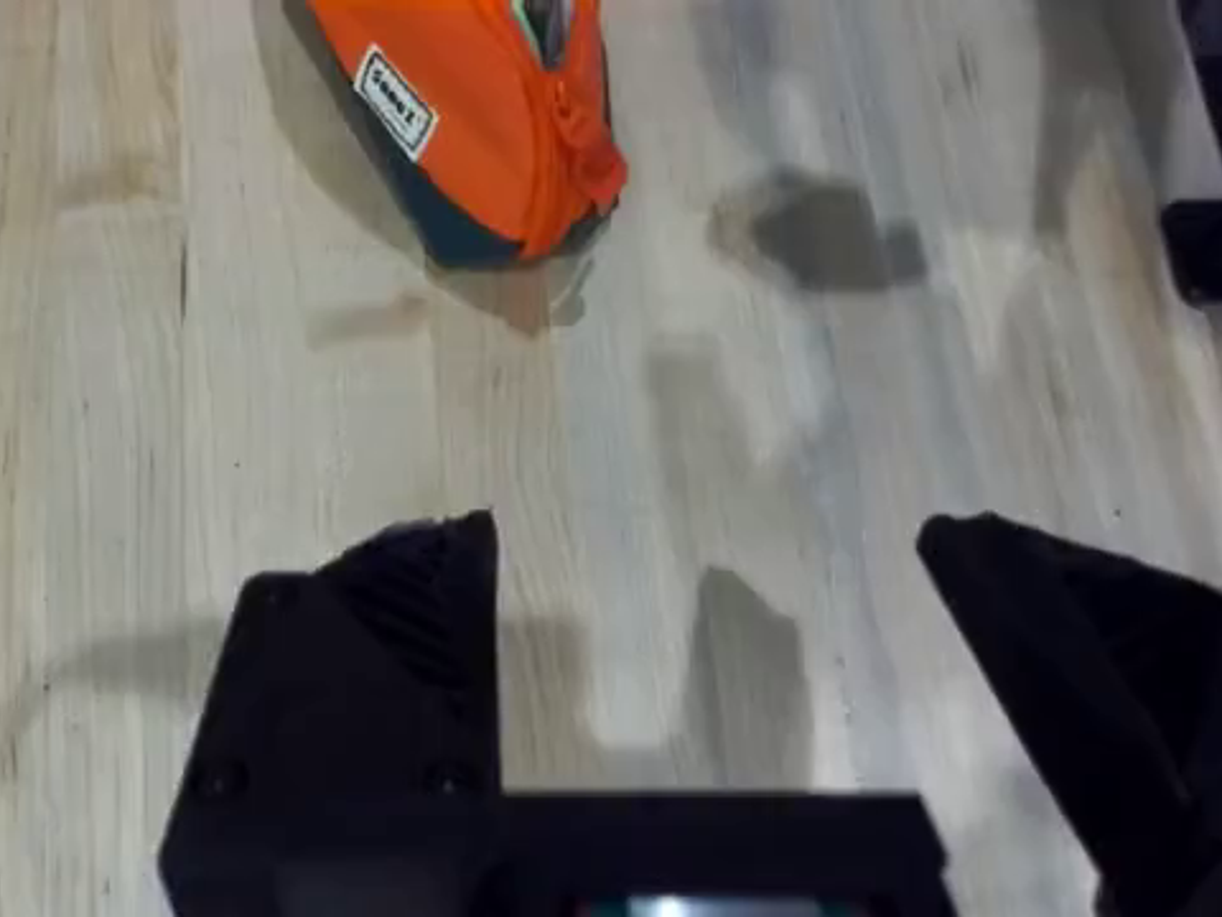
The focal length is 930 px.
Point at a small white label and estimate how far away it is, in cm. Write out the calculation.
Location: (411, 118)
Edges: (361, 65), (426, 139)
Apparent size = √((426 − 361)² + (139 − 65)²) = 98 px
Physical size ≈ 3.7 cm
Depth = focal length × physical size / apparent size = 930 × 3.7 / 98 = 35.1 cm
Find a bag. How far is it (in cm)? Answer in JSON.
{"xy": [505, 169], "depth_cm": 31.3}
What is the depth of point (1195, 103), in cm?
42.0
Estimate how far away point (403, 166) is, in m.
0.355
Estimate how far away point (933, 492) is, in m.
0.358
